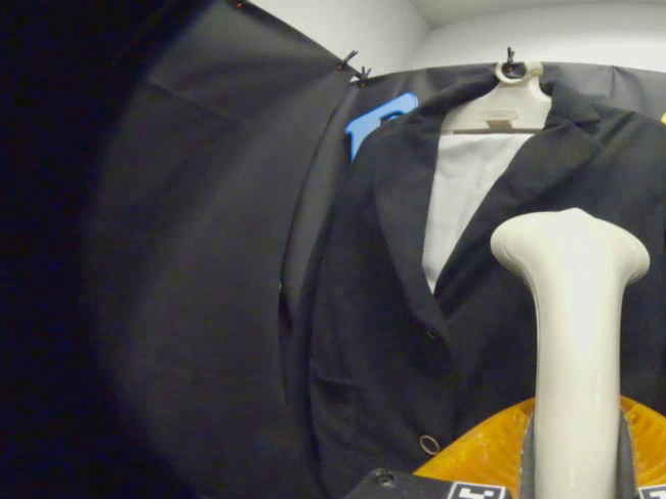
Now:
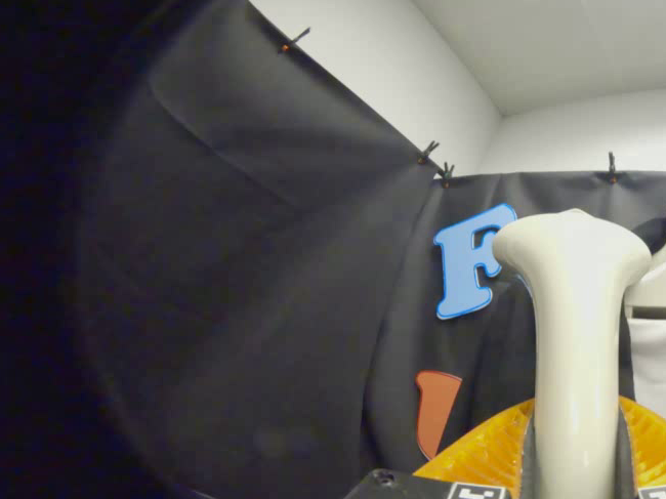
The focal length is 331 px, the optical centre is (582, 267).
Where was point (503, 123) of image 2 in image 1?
[429, 34]
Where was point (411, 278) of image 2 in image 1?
[323, 165]
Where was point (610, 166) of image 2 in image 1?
[506, 58]
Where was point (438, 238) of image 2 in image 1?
[349, 128]
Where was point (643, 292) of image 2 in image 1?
[448, 121]
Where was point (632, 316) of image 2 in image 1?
[436, 137]
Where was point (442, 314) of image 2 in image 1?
hidden
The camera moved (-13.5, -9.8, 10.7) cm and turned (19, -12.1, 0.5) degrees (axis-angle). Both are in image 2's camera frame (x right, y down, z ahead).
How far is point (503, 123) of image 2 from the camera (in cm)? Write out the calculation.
Same point in image 1: (429, 34)
Lens distortion: too large to triangulate
Depth by eye ~ 191.6 cm
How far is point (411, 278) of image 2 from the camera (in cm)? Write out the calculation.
Same point in image 1: (323, 165)
Lens distortion: too large to triangulate
Depth by eye ~ 78.3 cm
